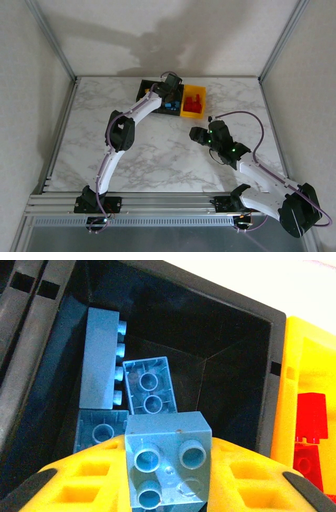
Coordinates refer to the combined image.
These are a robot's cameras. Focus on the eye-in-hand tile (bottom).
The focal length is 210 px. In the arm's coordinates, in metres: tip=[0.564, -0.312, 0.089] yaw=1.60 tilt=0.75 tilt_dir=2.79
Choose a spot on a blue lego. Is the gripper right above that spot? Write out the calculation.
Blue lego: pixel (167, 462)
Spot straight below the gripper: (169, 449)
Error right in the picture ≈ -0.006 m
Error up in the picture ≈ -0.003 m
Picture right, in the arm's axes = (cos(yaw), sin(yaw)) = (cos(1.60), sin(1.60)) = (-0.029, 1.000)
Picture up, in the arm's axes = (-sin(yaw), cos(yaw)) = (-1.000, -0.029)
Move = error right · picture right + error up · picture up = -0.006 · (-0.029, 1.000) + (-0.003) · (-1.000, -0.029) = (0.003, -0.006) m
Goal = tip + move = (0.564, -0.312) + (0.003, -0.006) = (0.567, -0.318) m
Length of the move = √(0.003² + (-0.006)²) = 0.007 m
Lined up (within 0.02 m)? 0.007 < 0.02, so yes
